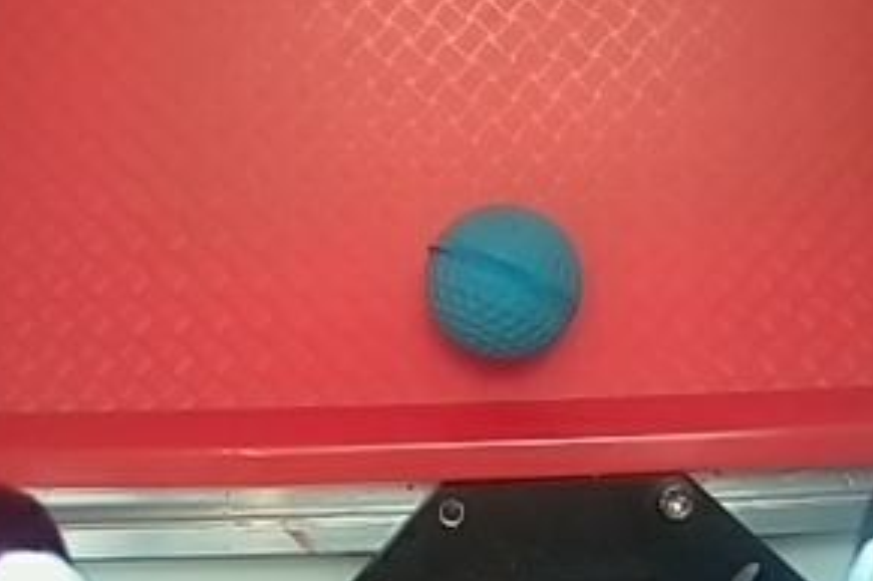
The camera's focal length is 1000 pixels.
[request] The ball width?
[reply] Around 42 mm.
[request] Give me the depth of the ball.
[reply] Around 271 mm.
